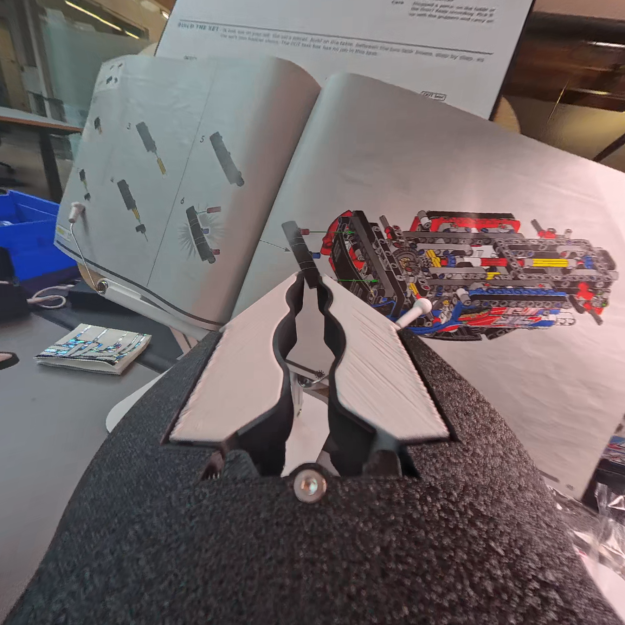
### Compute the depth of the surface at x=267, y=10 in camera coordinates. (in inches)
Close to 8.8 in.

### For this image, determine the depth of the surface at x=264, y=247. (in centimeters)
About 19.3 cm from the camera.

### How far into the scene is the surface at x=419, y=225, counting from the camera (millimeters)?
Looks like 174 mm.

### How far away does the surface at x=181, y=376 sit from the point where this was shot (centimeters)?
Its depth is about 7.9 cm.

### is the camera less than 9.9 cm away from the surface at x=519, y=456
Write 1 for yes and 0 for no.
1

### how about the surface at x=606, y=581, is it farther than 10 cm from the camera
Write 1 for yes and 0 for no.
1

